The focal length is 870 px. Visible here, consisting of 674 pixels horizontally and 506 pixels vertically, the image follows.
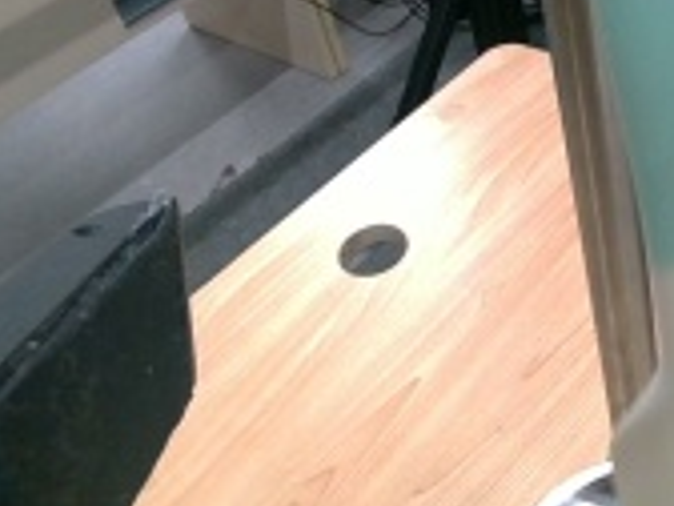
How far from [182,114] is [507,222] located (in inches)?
59.28

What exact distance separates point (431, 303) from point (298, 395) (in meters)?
0.100

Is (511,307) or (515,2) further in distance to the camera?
(515,2)

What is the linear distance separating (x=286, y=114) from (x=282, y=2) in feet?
0.783

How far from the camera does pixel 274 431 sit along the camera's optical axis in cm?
52.9

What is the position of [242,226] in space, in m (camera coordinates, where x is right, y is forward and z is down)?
(-0.169, 1.664, -0.051)

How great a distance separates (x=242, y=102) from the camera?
6.435ft

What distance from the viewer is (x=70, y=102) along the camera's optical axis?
2170 millimetres

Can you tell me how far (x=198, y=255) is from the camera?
164.3 centimetres

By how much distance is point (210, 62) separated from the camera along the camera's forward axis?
2126 millimetres

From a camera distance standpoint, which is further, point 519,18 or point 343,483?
point 519,18

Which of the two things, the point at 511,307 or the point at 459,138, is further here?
the point at 459,138

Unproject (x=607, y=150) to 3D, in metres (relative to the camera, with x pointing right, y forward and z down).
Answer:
(0.065, 0.202, -0.025)

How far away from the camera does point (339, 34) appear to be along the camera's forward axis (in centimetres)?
204.9

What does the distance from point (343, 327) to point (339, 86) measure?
4.571ft

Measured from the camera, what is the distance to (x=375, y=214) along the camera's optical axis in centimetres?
63.5

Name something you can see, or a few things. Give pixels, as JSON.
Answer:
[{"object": "spatula", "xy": [651, 26]}]

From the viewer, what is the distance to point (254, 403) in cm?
54.8
